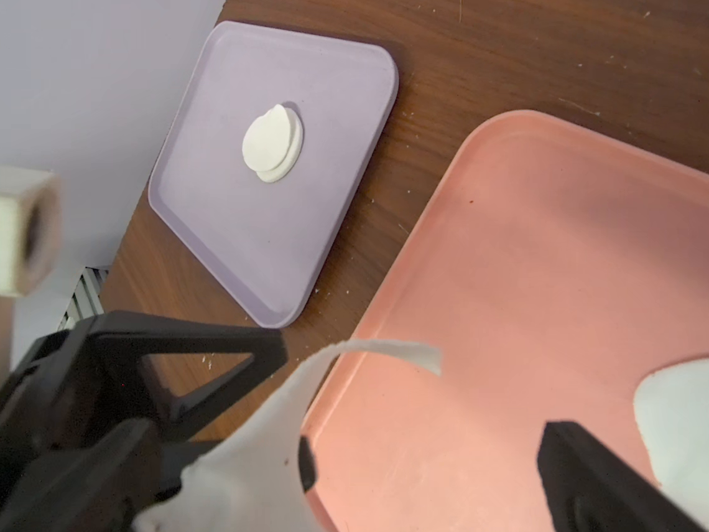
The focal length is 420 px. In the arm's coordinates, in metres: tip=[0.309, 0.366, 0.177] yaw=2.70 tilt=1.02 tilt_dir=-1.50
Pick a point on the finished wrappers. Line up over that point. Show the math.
Finished wrappers: pixel (270, 143)
Where the gripper would land: (525, 417)
Offset right in the picture ≈ -0.186 m
Offset up in the picture ≈ 0.206 m
Picture right, in the arm's axes = (cos(yaw), sin(yaw)) = (cos(2.70), sin(2.70)) = (-0.904, 0.427)
Picture up, in the arm's axes = (-sin(yaw), cos(yaw)) = (-0.427, -0.904)
Move = offset right · picture right + offset up · picture up = -0.186 · (-0.904, 0.427) + 0.206 · (-0.427, -0.904) = (0.080, -0.266) m
Goal = tip + move = (0.309, 0.366) + (0.080, -0.266) = (0.389, 0.100) m
Distance to move = √(0.080² + (-0.266)²) = 0.278 m
Lined up to begin with (within 0.02 m)? 0.278 ≥ 0.02, so no
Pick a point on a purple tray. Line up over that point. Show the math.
Purple tray: pixel (230, 230)
Where the gripper would land: (525, 417)
Offset right in the picture ≈ -0.248 m
Offset up in the picture ≈ 0.143 m
Picture right, in the arm's axes = (cos(yaw), sin(yaw)) = (cos(2.70), sin(2.70)) = (-0.904, 0.427)
Picture up, in the arm's axes = (-sin(yaw), cos(yaw)) = (-0.427, -0.904)
Move = offset right · picture right + offset up · picture up = -0.248 · (-0.904, 0.427) + 0.143 · (-0.427, -0.904) = (0.163, -0.235) m
Goal = tip + move = (0.309, 0.366) + (0.163, -0.235) = (0.472, 0.131) m
Distance to move = √(0.163² + (-0.235)²) = 0.286 m
Lined up to begin with (within 0.02 m)? 0.286 ≥ 0.02, so no
